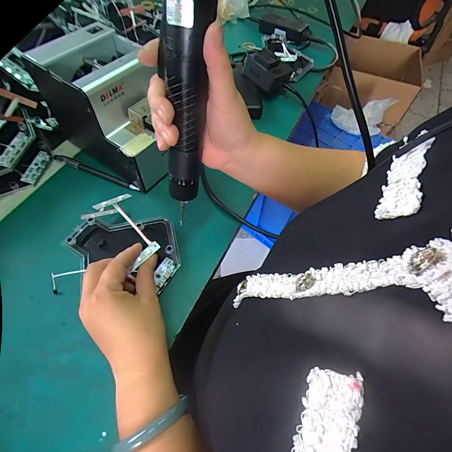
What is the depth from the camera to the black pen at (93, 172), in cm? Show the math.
Opposite edges: (53, 156), (141, 190)
Actual span across the view ≈ 15.1 cm
Span in the image = √((141 − 53)² + (190 − 156)²) = 94 px
Focal length ≈ 270 px
Depth = focal length × actual span / span in the image = 270 × 15.1 / 94 = 43.4 cm
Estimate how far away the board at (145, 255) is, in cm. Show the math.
Opposite edges: (158, 243), (129, 272)
Actual span across the view ≈ 4.8 cm
Span in the image = √((158 − 129)² + (272 − 243)²) = 41 px
Depth = focal length × actual span / span in the image = 270 × 4.8 / 41 = 31.6 cm
